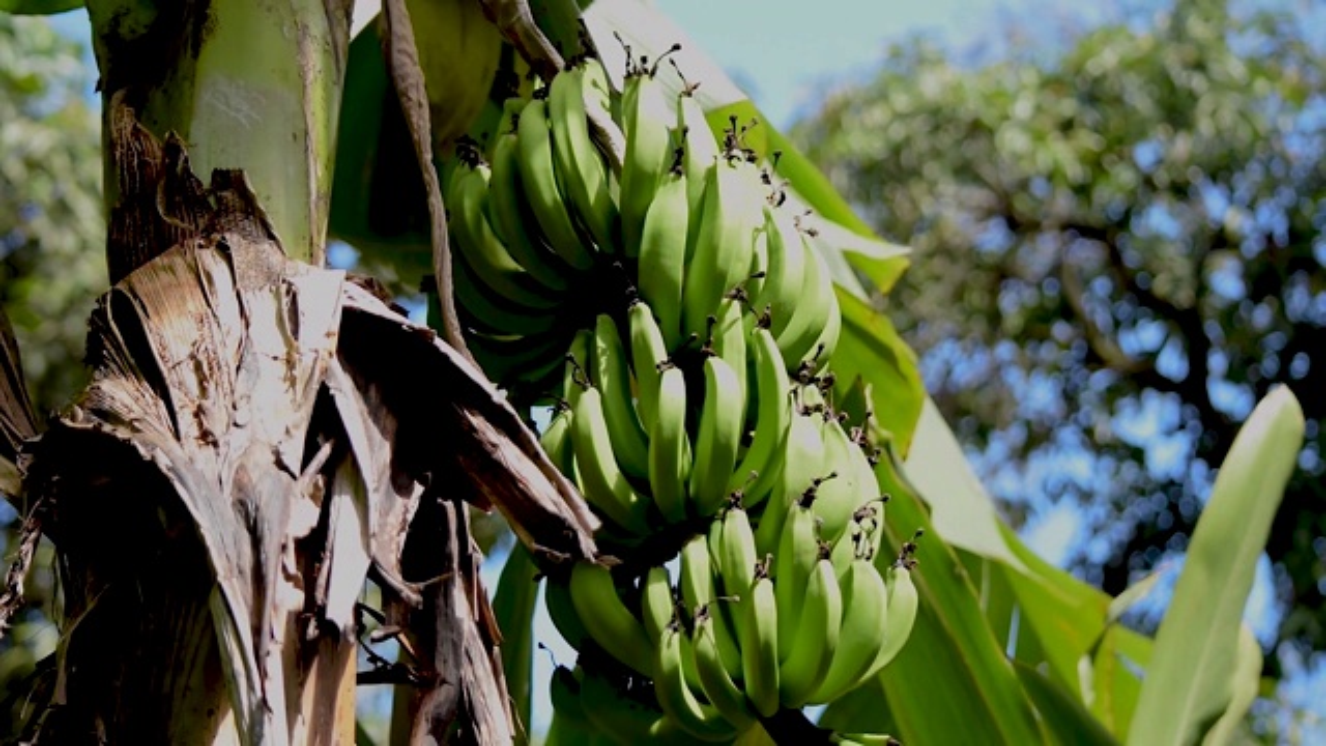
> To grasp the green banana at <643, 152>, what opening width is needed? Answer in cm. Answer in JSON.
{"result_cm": 3}
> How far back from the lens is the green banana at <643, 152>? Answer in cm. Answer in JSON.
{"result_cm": 181}
